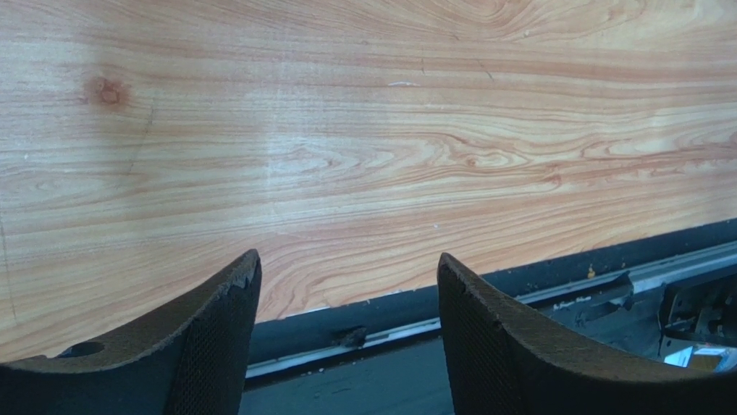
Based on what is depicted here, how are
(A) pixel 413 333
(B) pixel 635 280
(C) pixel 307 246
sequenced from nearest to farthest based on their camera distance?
(C) pixel 307 246 < (A) pixel 413 333 < (B) pixel 635 280

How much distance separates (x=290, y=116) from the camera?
21.3cm

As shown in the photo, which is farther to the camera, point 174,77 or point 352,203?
point 352,203

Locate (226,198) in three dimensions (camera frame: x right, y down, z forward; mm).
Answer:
(-64, -4, 210)

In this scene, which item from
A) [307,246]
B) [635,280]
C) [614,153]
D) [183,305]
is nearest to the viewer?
[183,305]

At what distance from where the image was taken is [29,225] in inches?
6.94

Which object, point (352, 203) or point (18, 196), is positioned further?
point (352, 203)

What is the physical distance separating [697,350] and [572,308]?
0.645ft

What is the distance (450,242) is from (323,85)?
12.3cm

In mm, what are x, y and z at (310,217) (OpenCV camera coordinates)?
(-29, 5, 233)

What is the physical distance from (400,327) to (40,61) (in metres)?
0.225

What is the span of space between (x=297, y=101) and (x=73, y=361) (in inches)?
6.43

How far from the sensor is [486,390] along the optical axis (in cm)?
9.6

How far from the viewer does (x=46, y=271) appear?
0.604 feet

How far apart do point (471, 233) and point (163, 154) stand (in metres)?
0.180

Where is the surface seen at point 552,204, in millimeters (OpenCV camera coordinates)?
(121, -2, 314)

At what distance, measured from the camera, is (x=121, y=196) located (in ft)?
0.621

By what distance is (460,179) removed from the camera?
0.890ft

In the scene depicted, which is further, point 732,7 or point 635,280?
point 635,280

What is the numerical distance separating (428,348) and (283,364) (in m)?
0.094

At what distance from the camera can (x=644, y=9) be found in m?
0.300

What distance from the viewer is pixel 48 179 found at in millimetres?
175

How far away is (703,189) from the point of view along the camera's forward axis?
1.300ft
